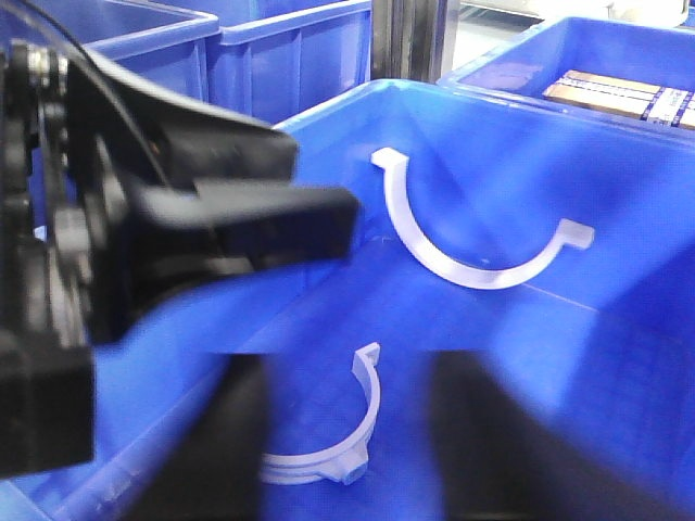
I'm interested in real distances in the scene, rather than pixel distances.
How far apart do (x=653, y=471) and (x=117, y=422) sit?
336 millimetres

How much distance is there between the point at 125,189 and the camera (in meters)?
0.139

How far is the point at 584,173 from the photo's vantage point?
1.397ft

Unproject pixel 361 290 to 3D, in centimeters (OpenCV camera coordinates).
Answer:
(1.3, 4.2, 48.5)

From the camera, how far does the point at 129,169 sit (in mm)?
172

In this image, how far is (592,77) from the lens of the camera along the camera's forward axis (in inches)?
30.57

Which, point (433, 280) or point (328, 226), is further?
point (433, 280)

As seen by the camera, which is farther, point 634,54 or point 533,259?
point 634,54

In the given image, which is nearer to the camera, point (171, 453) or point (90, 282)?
point (171, 453)

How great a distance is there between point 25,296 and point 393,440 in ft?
0.960

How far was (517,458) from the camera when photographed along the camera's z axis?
0.078 meters

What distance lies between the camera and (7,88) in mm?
162

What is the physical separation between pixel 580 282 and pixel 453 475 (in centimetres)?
42.3

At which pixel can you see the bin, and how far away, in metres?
(652, 347), 0.434 metres

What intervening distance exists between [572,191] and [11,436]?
42.2 centimetres

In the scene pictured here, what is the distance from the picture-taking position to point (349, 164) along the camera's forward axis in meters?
0.466

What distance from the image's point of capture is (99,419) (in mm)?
314

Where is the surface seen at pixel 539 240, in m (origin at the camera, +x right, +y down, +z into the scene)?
(0.168, -0.003, 0.471)
